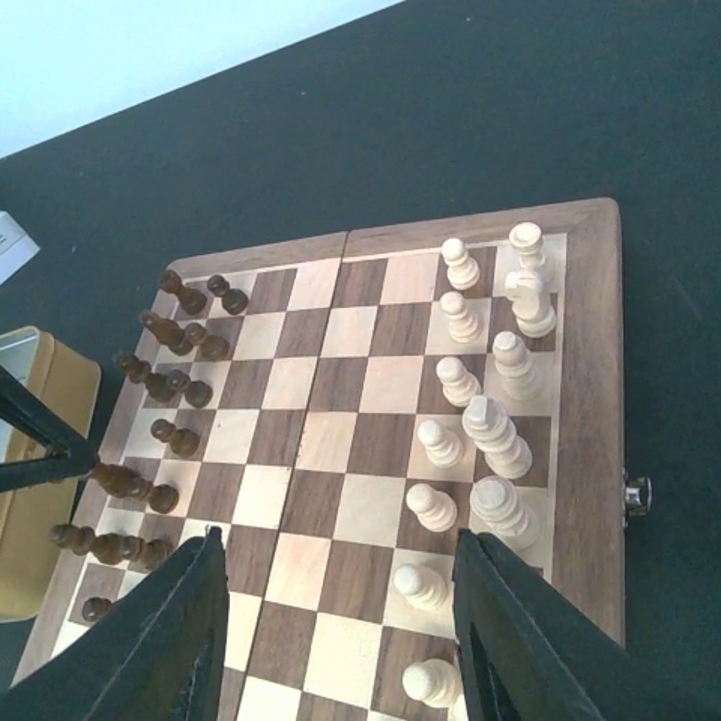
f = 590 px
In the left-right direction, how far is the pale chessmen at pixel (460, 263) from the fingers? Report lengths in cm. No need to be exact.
Right 6 centimetres
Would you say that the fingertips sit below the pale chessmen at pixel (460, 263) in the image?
Yes
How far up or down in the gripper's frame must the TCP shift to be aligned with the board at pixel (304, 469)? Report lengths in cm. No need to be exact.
Down 10 centimetres
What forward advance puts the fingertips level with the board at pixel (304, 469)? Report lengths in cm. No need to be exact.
Around 16 centimetres
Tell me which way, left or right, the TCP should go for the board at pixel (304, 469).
Left
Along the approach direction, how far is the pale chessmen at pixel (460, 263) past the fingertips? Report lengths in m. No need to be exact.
Around 0.20 metres
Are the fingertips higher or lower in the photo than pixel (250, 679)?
Higher
